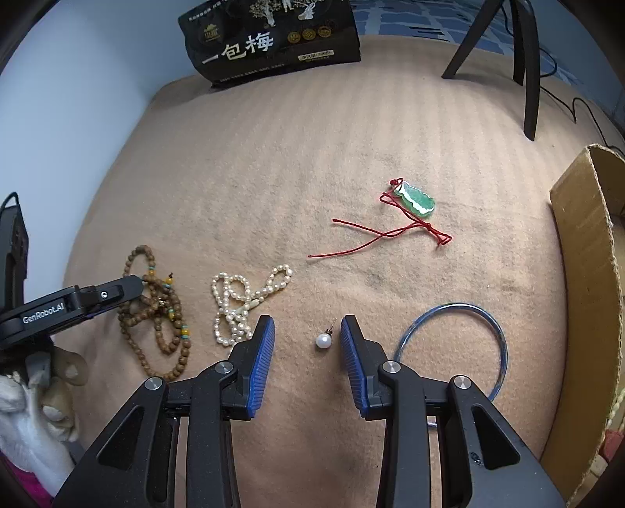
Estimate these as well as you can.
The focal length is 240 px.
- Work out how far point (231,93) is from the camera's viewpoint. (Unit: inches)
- Estimated at 10.7 inches.
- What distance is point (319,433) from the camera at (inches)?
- 4.4 inches or so.
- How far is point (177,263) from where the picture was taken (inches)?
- It's roughly 7.3 inches from the lens.
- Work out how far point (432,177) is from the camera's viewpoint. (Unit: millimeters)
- I'd say 145 millimeters.
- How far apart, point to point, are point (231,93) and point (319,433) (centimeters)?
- ~39.0 centimeters
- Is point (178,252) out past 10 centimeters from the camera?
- yes
